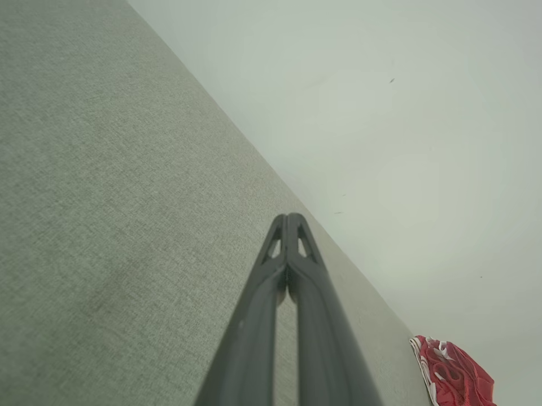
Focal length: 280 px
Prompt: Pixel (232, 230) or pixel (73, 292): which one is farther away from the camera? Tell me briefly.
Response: pixel (232, 230)

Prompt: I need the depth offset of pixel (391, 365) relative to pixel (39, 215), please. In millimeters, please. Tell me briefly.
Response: Estimated 226 mm.

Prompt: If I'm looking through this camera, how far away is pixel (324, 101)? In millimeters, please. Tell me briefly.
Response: About 557 mm from the camera.

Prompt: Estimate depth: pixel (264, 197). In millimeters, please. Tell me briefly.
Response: Its depth is about 347 mm.

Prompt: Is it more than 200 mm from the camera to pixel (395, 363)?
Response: yep

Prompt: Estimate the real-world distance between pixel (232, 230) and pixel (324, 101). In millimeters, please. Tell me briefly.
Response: Estimated: 410 mm.

